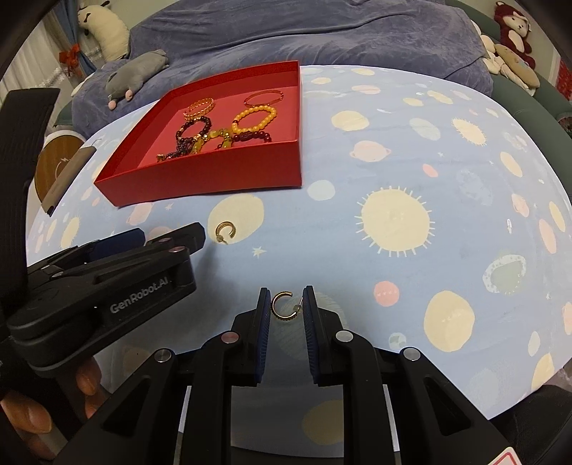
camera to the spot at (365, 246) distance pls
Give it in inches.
Estimated at 6.2 in.
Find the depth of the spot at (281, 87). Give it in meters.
It's 0.303 m away.
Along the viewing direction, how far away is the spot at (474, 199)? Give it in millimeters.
The depth is 163 mm.
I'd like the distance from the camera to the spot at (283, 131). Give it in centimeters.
The camera is 23.6 cm from the spot at (283, 131).
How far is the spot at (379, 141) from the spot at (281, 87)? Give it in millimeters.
Roughly 203 mm in a straight line.
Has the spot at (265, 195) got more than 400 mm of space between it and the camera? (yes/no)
No.
